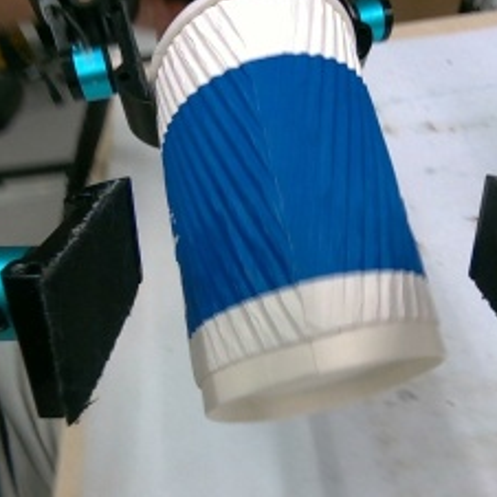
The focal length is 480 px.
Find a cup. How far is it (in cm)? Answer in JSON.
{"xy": [286, 190], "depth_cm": 9.6}
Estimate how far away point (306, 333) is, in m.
0.089
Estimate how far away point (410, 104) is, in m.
0.444
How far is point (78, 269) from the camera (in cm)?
7.6
